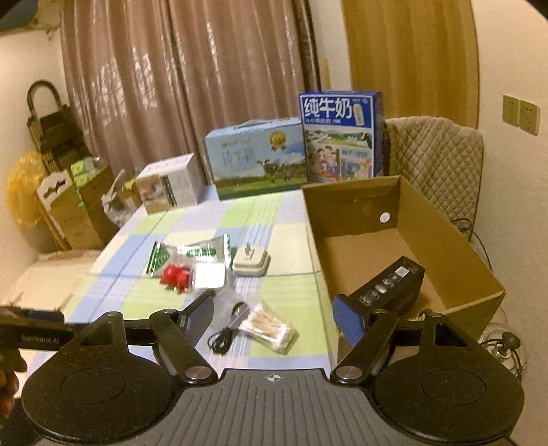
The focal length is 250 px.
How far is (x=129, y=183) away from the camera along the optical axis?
118.2cm

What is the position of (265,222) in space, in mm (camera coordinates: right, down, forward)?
(-17, -39, 639)

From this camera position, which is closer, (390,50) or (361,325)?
(361,325)

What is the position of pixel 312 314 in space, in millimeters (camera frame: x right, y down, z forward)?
(64, 123, 396)

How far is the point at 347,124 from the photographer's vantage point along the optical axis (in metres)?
0.616

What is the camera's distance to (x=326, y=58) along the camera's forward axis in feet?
2.846

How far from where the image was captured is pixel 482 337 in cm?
26.2

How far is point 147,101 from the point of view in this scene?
1.386m

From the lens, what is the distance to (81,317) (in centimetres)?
43.2

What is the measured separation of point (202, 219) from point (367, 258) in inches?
17.65

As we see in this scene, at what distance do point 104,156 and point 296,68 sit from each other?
4.889 ft

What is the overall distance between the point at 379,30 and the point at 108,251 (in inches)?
40.90

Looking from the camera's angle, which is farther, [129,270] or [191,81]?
[191,81]

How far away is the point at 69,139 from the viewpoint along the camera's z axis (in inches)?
54.94

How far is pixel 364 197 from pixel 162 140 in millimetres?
1530

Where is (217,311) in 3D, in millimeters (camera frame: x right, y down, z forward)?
(-90, 121, 405)

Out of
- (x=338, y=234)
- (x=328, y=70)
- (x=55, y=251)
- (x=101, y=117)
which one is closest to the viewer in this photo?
(x=338, y=234)

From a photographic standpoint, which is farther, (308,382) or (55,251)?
(55,251)

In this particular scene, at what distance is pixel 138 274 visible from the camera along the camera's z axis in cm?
53.7

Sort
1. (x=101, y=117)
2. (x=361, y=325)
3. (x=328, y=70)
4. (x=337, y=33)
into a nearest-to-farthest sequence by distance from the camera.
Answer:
(x=361, y=325), (x=337, y=33), (x=328, y=70), (x=101, y=117)

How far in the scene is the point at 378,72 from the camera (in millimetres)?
614

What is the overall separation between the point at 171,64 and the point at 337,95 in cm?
122.2

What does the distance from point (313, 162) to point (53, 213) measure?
4.402 feet
